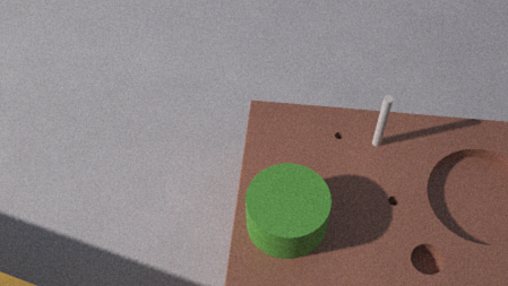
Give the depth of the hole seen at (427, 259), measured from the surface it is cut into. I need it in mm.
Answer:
9
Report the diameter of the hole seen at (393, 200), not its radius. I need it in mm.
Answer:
5
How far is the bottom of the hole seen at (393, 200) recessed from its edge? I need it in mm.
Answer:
6
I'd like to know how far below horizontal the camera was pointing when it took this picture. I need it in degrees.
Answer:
55
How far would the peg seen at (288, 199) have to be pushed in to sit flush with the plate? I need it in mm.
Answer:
21
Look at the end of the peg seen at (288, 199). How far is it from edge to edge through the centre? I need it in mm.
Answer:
36
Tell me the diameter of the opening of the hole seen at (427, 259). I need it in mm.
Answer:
15
